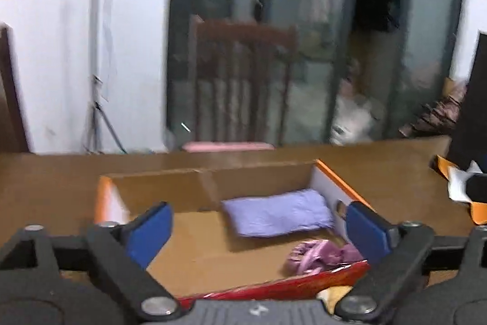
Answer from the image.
Q: For the cardboard box at (205, 258) and the lavender cloth at (296, 210), whose distance to the camera is larger?
A: the lavender cloth
Q: Looking at this picture, how long is the lavender cloth at (296, 210), in meters? Round it.
A: ~0.14 meters
Q: The cardboard box at (205, 258) from the lavender cloth at (296, 210), distance, in meters? Round it.
A: ~0.14 meters
